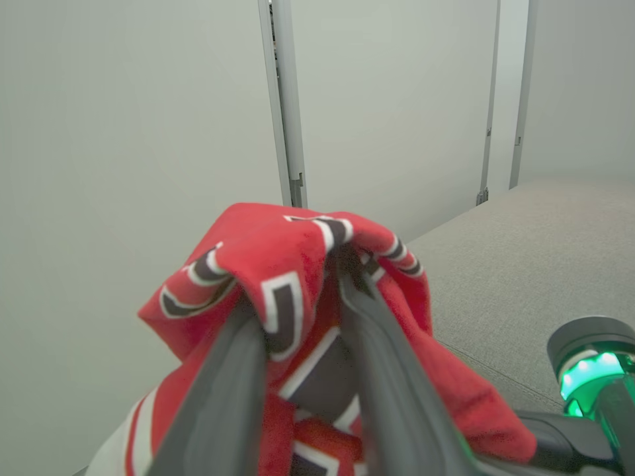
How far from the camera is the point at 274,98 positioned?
2.236 ft

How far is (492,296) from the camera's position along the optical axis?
18.90 inches

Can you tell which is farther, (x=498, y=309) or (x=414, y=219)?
(x=414, y=219)

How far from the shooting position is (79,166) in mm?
485

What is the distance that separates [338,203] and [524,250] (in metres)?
0.452

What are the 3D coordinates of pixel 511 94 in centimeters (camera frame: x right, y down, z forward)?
(81.1, -60.1, 129.9)

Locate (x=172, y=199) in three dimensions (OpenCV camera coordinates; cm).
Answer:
(-26.5, -7.0, 59.2)

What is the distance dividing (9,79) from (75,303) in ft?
1.124

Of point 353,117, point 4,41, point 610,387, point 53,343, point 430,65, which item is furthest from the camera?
point 430,65

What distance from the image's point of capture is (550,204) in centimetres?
79.6

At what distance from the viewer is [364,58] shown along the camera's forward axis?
81.2 cm

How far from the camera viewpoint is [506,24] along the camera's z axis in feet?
3.955

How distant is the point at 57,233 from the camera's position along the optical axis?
19.20 inches

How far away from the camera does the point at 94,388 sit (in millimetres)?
579

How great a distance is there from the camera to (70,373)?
546 mm

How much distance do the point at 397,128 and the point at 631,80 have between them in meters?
0.774

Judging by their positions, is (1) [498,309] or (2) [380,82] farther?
(2) [380,82]

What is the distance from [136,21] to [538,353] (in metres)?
0.735

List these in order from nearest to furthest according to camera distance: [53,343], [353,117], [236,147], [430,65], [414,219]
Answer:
1. [53,343]
2. [236,147]
3. [353,117]
4. [430,65]
5. [414,219]

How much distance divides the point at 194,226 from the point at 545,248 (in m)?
0.666

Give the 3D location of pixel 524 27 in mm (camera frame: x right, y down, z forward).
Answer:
(795, -808, 1169)

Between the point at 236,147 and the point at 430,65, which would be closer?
the point at 236,147

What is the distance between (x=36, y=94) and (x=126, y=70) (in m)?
0.129
